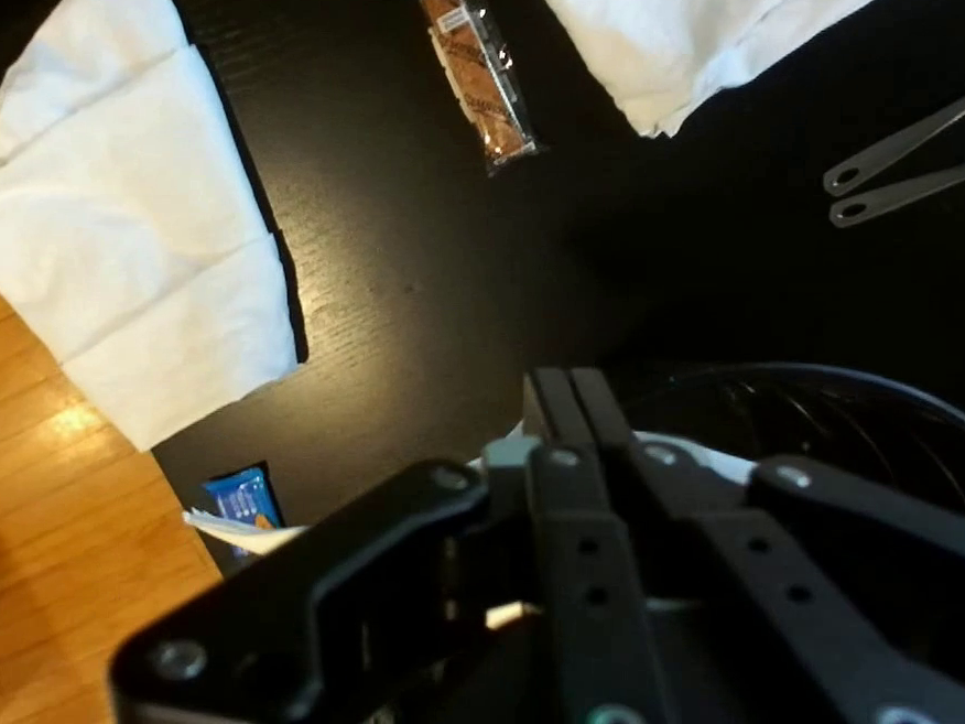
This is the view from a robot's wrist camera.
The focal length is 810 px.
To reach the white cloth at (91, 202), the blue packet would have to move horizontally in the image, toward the left.
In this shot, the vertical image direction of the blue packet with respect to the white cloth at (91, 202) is down.
